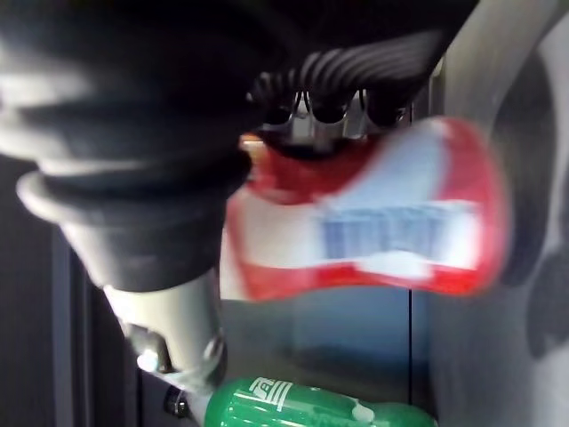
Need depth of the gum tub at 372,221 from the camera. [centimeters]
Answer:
8.7
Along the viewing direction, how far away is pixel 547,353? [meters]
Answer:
0.084
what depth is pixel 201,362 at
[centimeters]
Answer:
8.3
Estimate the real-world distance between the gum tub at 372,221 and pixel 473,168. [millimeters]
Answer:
34
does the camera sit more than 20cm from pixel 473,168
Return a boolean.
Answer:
False
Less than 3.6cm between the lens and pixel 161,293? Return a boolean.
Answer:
False
